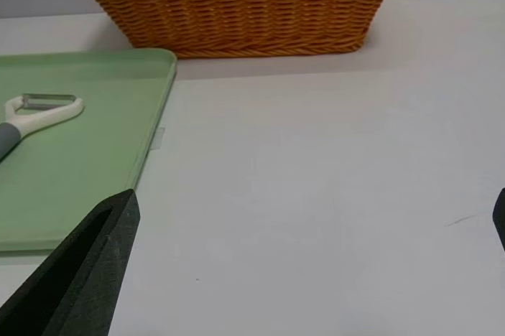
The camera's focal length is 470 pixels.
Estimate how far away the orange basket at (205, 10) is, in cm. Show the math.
Real span ~ 23.7 cm
Edge pixels: (105, 10), (376, 10)
Apparent span = 376 - 105 = 271 px
Distance from the camera = focal length * real span / apparent span = 470 * 23.7 / 271 = 41.1 cm
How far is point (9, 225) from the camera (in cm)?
28.0
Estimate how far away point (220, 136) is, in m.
0.346
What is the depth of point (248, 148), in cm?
33.3
